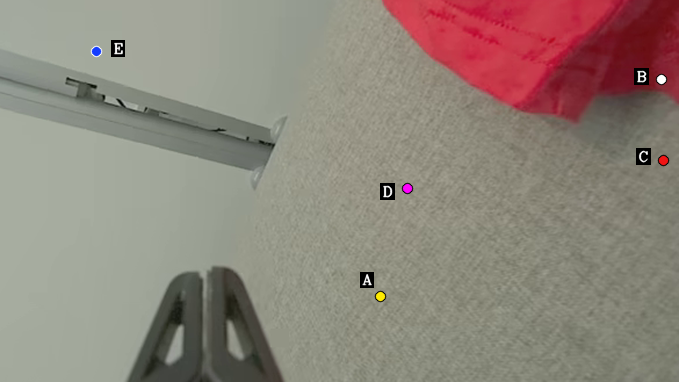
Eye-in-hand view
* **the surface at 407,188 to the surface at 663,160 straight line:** 4 inches.
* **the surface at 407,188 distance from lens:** 11 inches.
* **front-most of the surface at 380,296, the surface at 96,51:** The surface at 380,296.
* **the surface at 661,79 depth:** 7 inches.
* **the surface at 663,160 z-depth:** 7 inches.
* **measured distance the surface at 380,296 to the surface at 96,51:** 21 inches.
